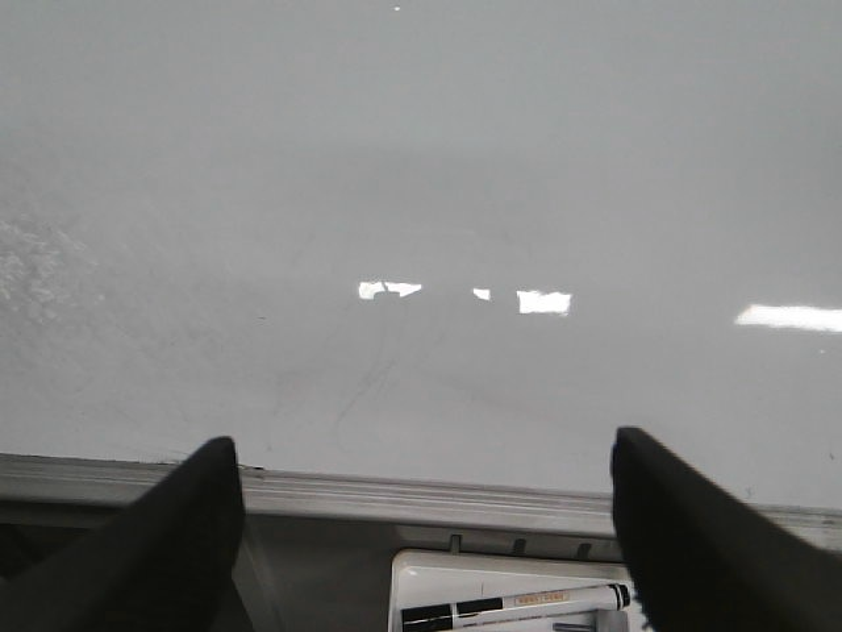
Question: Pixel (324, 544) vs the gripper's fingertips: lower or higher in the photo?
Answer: Pixel (324, 544) is lower in the photo.

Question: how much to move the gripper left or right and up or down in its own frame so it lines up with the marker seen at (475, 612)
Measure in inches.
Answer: The gripper should go 1.3 inches right and 9.8 inches down.

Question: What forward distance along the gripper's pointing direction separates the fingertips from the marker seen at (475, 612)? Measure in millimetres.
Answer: 207 millimetres or so.

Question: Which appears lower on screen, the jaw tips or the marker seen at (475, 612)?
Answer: The marker seen at (475, 612) is lower in the image.

